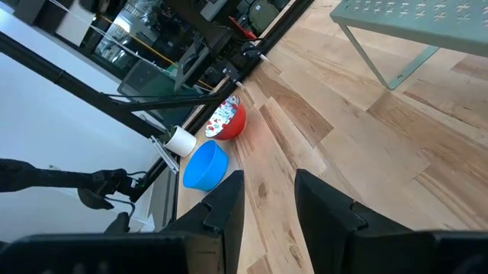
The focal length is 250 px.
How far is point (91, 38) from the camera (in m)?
3.182
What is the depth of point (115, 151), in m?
3.146
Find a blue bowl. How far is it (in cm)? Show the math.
Pixel: (206, 182)
Endpoints: (196, 188), (218, 145)
Apparent size = √((218 - 196)² + (188 - 145)²) = 48 px
True size ≈ 10.5 cm
Distance = focal length · true size / apparent size = 250 · 10.5 / 48 = 54.7 cm
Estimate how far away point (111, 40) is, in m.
3.229
